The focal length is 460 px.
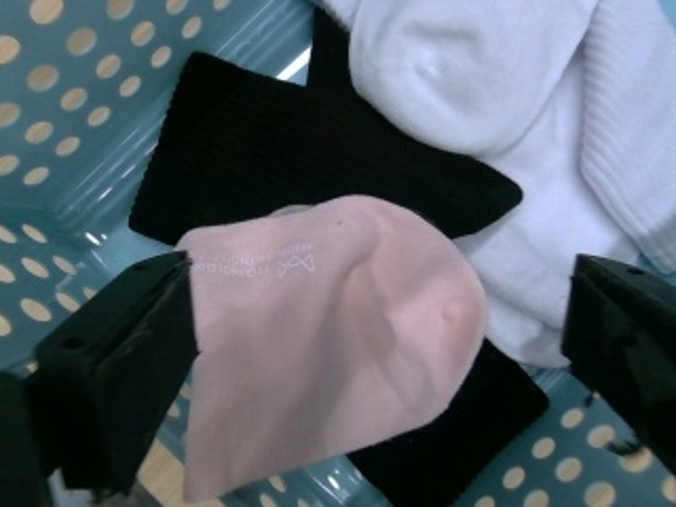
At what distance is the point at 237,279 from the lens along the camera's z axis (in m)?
0.136

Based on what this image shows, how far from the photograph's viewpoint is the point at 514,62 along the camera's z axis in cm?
15.5

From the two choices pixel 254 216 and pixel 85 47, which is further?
pixel 254 216

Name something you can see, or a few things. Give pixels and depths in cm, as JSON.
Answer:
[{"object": "black sock", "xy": [282, 148], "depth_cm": 16.7}, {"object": "pink sock", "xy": [334, 326], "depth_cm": 13.7}]

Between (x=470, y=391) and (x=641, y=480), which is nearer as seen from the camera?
(x=641, y=480)

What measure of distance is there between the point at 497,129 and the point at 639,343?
0.105m

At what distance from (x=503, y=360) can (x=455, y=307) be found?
40mm

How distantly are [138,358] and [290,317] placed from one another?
0.206ft

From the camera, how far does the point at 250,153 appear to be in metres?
0.168

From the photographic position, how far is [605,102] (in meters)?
0.169

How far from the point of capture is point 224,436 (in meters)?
0.119

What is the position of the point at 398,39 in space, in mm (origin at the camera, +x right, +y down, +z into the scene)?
(20, -73, 155)

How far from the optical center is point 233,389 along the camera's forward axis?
122 mm

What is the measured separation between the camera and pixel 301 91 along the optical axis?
0.165 meters

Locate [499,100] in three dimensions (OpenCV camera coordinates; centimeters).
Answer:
(5.6, -5.3, 15.9)

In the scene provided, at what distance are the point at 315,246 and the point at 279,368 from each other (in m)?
0.037

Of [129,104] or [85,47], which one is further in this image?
[129,104]

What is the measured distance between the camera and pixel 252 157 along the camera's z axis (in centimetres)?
16.9
